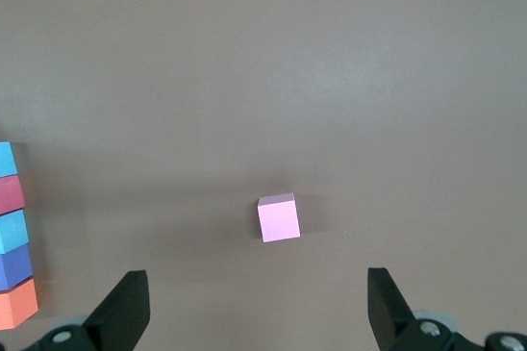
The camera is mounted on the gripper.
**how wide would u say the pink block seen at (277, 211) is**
Around 5.8 cm across.

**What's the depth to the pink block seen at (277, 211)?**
The camera is 59.2 cm from the pink block seen at (277, 211).

